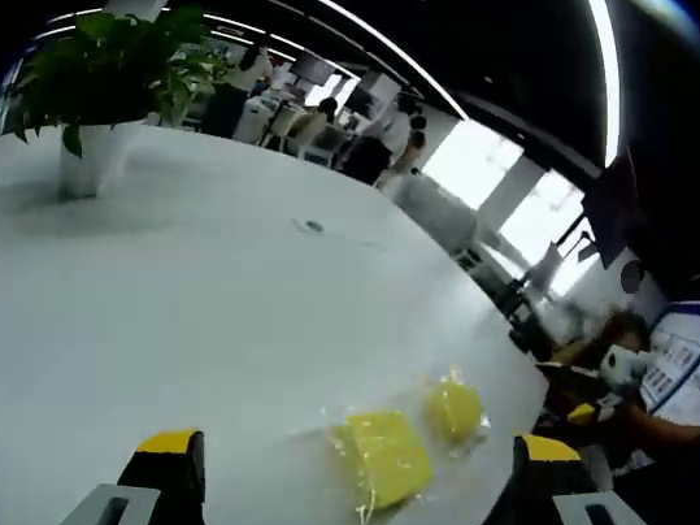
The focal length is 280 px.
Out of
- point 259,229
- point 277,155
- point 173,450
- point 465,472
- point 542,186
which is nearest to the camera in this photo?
point 173,450

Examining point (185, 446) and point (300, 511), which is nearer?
point (185, 446)

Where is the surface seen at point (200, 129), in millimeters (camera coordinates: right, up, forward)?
(-1464, 1386, 2218)

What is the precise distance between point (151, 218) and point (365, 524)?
45.9 centimetres

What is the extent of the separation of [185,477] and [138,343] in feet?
0.653

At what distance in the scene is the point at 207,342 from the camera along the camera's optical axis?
0.779ft

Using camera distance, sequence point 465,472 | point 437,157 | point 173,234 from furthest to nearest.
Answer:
1. point 437,157
2. point 173,234
3. point 465,472

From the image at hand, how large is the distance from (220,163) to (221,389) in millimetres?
598

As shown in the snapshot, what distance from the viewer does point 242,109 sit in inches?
87.23

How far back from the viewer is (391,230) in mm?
879

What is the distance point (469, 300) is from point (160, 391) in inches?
31.13

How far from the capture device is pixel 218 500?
0.407ft

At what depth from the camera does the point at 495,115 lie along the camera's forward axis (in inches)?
149.89

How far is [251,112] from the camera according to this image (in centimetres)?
254.8

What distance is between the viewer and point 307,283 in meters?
0.405

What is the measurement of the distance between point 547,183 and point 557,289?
194.3cm

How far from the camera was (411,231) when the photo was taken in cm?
101.6

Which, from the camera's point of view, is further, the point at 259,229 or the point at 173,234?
the point at 259,229

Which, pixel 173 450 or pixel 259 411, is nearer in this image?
pixel 173 450

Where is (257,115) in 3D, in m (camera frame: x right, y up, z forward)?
(-1.010, 1.671, 2.621)

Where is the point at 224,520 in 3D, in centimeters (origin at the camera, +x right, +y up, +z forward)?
(-9.4, -17.4, 11.2)

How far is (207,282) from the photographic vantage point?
0.300 metres

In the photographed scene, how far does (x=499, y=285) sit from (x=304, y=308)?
2.217 metres
